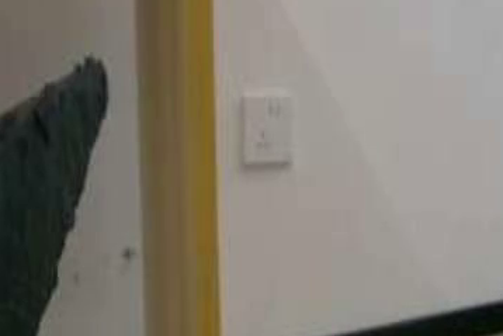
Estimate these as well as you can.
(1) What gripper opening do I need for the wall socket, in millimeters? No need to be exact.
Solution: About 86 millimeters across.
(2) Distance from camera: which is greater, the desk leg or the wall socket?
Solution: the wall socket
